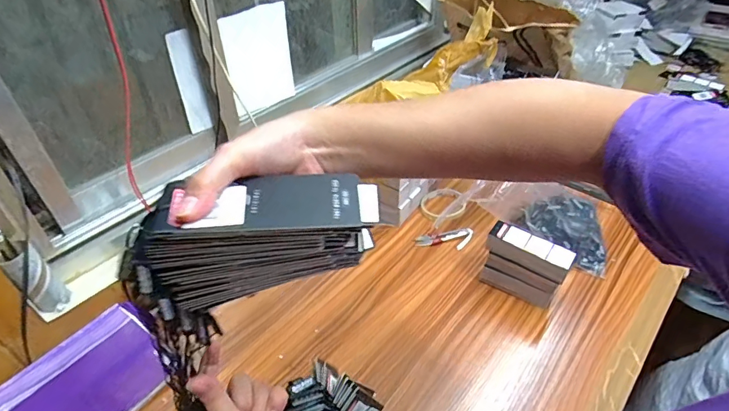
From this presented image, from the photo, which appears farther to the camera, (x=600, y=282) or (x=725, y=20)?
(x=725, y=20)

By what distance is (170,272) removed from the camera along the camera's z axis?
10.72 inches

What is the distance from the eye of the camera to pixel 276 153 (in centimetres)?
29.3

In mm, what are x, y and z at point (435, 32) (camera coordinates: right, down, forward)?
(183, -443, 1163)

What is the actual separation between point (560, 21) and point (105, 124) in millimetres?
840

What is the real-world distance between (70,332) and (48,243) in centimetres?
12.6

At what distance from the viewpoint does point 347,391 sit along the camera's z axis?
1.325 ft

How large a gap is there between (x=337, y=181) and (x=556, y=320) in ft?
1.750

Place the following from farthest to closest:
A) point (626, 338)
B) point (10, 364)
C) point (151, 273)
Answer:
point (626, 338) > point (10, 364) > point (151, 273)

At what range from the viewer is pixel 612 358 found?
0.617 m

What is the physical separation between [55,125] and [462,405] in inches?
28.90

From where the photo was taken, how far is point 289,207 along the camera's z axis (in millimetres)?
262

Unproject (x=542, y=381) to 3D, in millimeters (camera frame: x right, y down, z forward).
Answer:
(242, 239, 591)

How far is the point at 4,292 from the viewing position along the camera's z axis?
0.548 meters

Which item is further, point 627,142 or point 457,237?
point 457,237

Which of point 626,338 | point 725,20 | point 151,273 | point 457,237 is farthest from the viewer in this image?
point 725,20

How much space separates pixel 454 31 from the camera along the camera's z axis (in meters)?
1.070

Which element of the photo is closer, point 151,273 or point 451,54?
point 151,273

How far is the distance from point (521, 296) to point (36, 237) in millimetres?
694

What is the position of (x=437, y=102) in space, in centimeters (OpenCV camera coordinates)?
(5.2, -7.3, 31.8)

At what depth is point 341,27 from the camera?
95.3 cm

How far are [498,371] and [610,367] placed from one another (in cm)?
15.7

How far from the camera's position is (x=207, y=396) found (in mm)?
322
